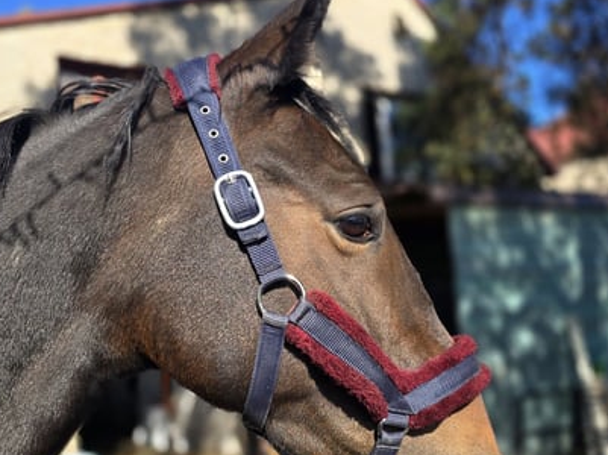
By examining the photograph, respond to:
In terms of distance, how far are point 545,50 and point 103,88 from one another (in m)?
7.20

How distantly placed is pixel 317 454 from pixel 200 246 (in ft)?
1.79

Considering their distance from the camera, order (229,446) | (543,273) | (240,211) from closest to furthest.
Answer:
(240,211), (543,273), (229,446)

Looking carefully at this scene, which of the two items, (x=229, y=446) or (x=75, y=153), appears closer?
(x=75, y=153)

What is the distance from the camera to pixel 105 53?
9253 millimetres

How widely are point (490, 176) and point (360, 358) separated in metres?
8.82

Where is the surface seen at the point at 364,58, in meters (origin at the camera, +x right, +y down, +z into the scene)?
(0.91, -2.51, 10.98)

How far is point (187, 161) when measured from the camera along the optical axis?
5.27 feet

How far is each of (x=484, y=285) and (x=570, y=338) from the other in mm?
1342

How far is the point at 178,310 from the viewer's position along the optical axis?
1.55 meters

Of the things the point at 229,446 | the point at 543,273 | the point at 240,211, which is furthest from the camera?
the point at 229,446

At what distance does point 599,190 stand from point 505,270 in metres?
5.58

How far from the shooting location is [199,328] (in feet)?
5.09

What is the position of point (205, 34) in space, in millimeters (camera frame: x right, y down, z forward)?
(-1317, -2567, 9863)

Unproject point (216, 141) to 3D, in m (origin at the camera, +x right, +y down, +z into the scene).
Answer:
(-0.19, -0.18, 1.59)

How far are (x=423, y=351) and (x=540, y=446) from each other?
6304 mm

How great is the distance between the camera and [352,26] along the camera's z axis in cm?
1096

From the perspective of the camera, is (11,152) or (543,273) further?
(543,273)

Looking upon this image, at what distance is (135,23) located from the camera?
963cm

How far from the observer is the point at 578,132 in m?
8.59

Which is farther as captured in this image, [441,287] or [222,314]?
[441,287]

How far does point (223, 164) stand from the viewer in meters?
1.57

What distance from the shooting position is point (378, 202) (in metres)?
1.64
